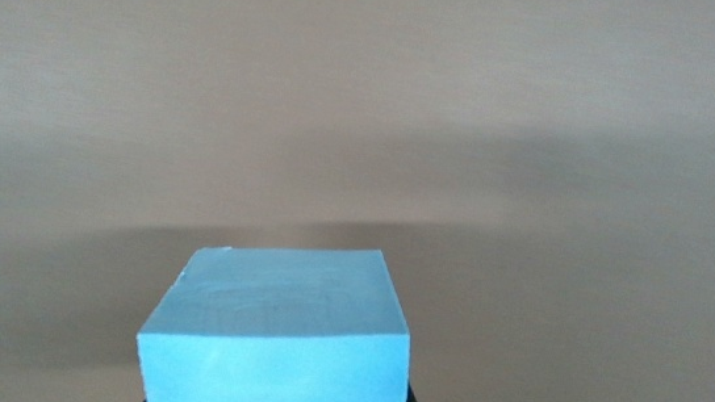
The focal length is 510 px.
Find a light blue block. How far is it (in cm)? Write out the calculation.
Location: (275, 351)
Opposite edges: (146, 390), (406, 390)
Apparent size = 406 − 146 = 260 px
True size ≈ 5.7 cm
Depth = focal length × true size / apparent size = 510 × 5.7 / 260 = 11.2 cm
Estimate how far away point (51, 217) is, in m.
0.241
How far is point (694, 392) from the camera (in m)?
0.283
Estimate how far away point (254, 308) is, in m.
0.119
